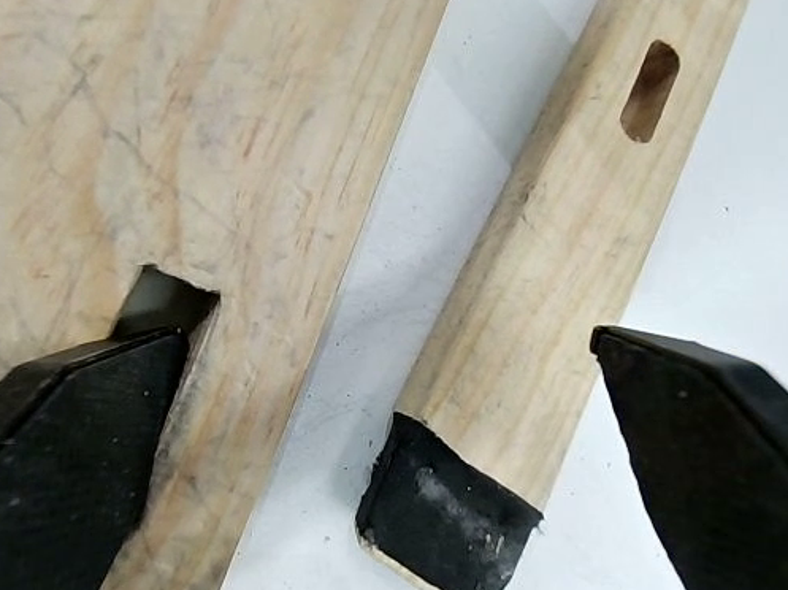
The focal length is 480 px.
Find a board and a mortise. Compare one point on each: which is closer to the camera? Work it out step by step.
Board: pixel (135, 83), depth: about 8.8 cm
Mortise: pixel (649, 92), depth: about 12.7 cm
Compare the depths: 8.8 < 12.7
Answer: board
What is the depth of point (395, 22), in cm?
10.3
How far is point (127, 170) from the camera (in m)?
0.087
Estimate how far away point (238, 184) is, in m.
0.092
